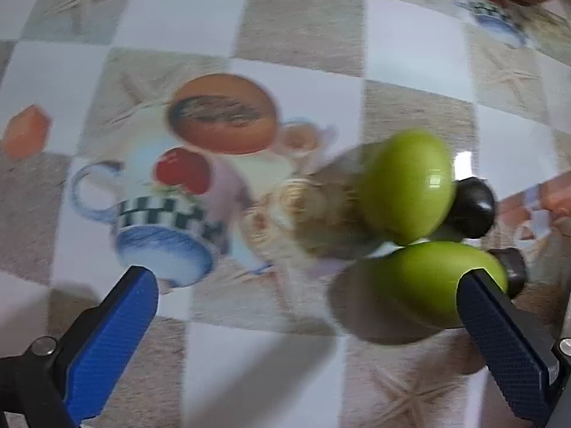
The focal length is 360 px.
**Is the green fruit at x=405, y=185's width under 18 millimetres?**
no

**Can you tell how far the green fruit at x=405, y=185 is from the camera in mm? Roughly is fine. Spell it out.**
one hundred thirty-one millimetres

